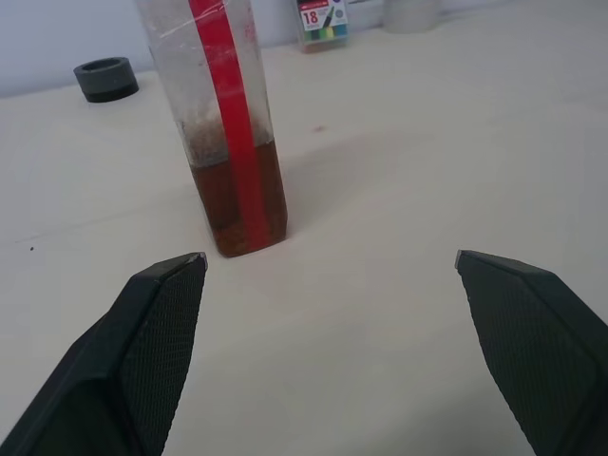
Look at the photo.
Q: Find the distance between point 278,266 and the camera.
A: Roughly 197 mm from the viewpoint.
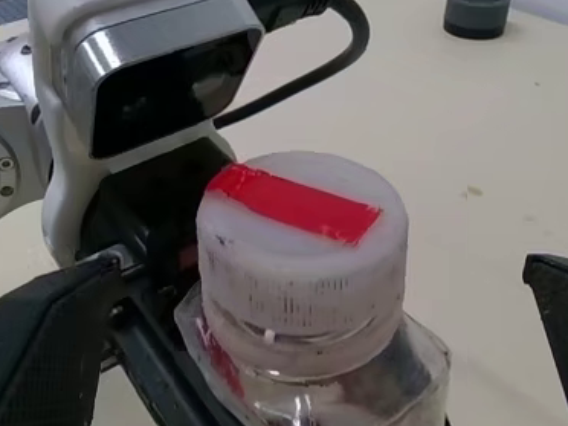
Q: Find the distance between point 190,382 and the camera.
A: Roughly 138 mm from the viewpoint.
